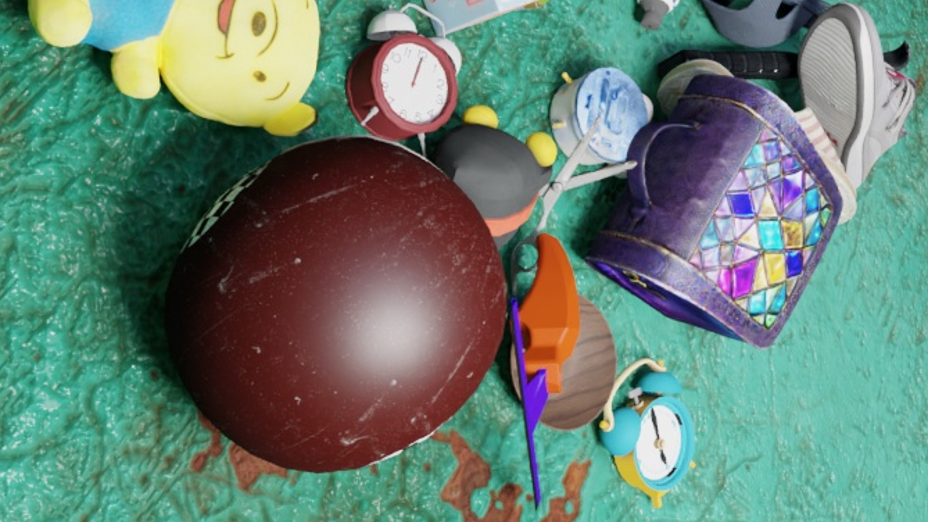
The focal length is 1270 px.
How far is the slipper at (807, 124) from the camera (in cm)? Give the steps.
Edge pixels: (660, 79), (856, 206)
Physical size across the line of sight ≈ 23.7 cm
Size in the image = √((856 - 660)² + (206 - 79)²) = 234 px
Distance = focal length · physical size / size in the image = 1270 · 23.7 / 234 = 128.6 cm
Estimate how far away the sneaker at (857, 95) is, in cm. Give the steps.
Edge pixels: (816, 18), (892, 146)
Physical size across the line of sight ≈ 15.5 cm
Size in the image = √((892 - 816)² + (146 - 18)²) = 149 px
Distance = focal length · physical size / size in the image = 1270 · 15.5 / 149 = 132.1 cm
